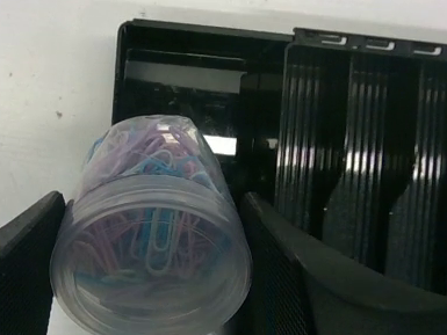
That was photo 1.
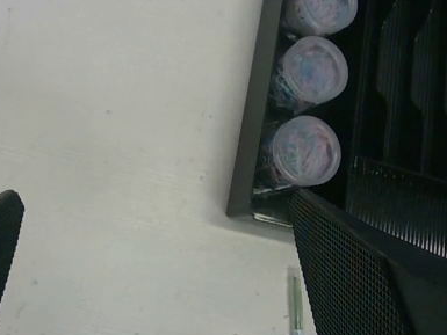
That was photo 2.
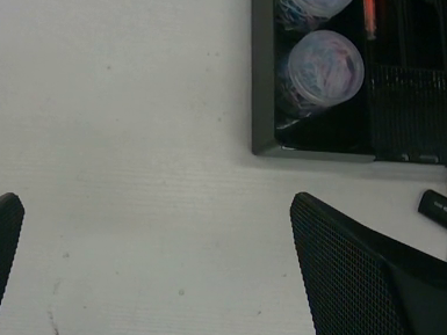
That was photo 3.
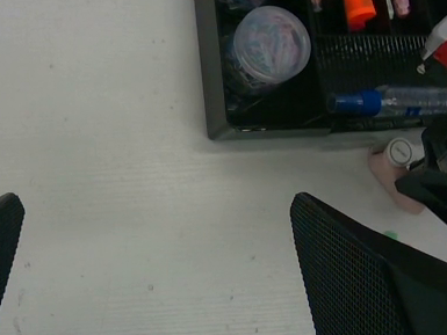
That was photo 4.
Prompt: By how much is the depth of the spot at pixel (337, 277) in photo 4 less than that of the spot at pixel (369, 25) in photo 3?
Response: 31.3 cm

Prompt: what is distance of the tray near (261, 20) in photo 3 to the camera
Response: 37.6 cm

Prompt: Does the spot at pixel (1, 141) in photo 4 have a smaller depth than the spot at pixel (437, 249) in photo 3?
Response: yes

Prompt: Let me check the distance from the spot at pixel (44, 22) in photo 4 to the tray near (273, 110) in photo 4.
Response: 20.2 cm

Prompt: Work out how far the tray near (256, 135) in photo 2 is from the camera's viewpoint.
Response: 38.6 cm

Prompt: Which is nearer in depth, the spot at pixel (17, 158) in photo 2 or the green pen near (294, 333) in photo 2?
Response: the spot at pixel (17, 158) in photo 2

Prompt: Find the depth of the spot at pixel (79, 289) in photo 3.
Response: 33.1 cm

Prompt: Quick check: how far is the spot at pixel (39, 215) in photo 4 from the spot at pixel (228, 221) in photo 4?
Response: 14.8 cm

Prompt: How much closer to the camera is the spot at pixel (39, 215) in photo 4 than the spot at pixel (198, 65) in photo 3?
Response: 5.7 cm

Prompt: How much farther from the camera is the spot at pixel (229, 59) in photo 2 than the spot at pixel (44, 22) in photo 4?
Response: 8.7 cm

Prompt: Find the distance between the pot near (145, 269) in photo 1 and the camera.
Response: 13.6 cm

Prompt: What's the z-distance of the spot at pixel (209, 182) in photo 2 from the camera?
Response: 40.8 cm

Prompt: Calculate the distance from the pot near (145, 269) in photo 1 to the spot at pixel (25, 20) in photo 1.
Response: 19.8 cm

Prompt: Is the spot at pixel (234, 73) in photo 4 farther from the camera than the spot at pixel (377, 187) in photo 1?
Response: yes

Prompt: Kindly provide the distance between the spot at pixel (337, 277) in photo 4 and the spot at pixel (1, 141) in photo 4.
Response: 29.2 cm

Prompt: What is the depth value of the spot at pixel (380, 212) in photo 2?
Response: 45.4 cm

